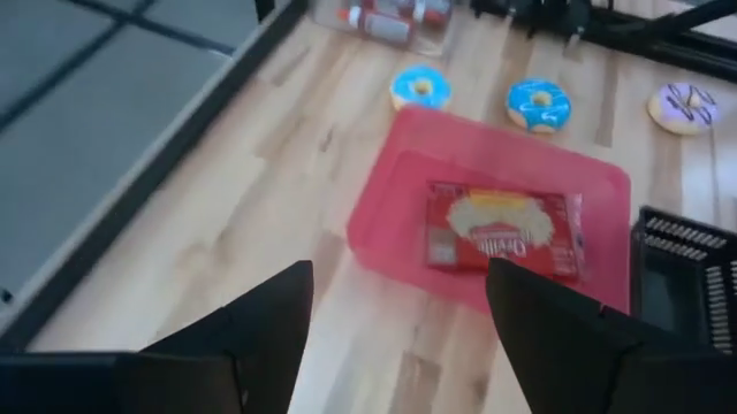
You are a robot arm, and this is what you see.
**checking depth order, the point at (305, 231) or the point at (17, 191) nearer the camera?**
the point at (305, 231)

**checking depth order, the point at (164, 86) or the point at (154, 173) nearer the camera?**
the point at (154, 173)

**checking depth order, the point at (74, 240) or the point at (95, 109) nearer the camera?**
the point at (74, 240)

**Give the depth of the point at (614, 316) relative to the camera. A rough figure will do.**
7 centimeters

